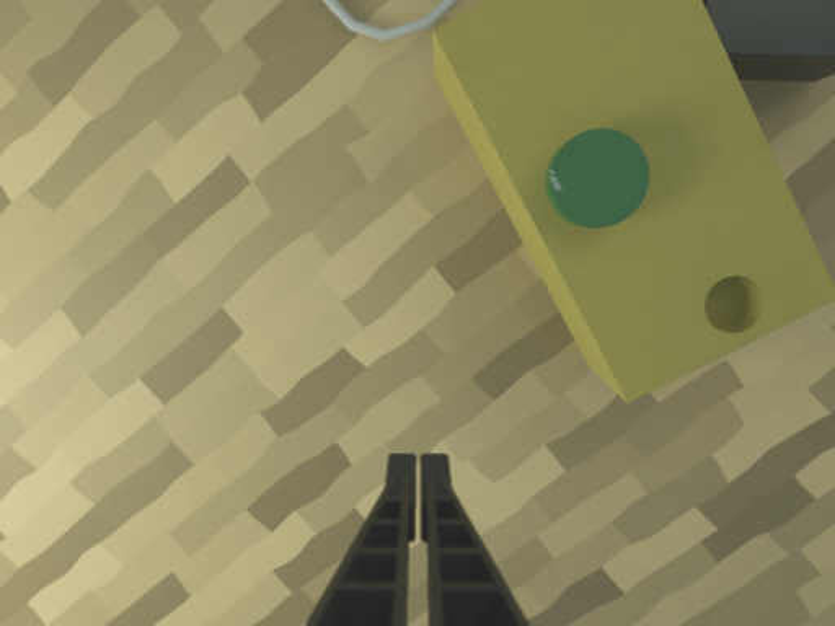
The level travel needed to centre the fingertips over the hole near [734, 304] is 13.7 cm.
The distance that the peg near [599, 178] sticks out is 1.1 cm.
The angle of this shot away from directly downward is 9°.
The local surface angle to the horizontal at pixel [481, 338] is 0°.
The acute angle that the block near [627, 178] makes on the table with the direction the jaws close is 61°.
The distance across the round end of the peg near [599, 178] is 4.0 cm.
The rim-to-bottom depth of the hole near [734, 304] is 1.3 cm.
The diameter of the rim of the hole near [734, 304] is 2.5 cm.
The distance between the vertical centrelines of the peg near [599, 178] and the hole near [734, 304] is 8.3 cm.
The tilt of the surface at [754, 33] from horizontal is 0°.
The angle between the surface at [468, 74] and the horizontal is 1°.
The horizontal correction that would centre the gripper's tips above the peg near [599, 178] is 11.0 cm.
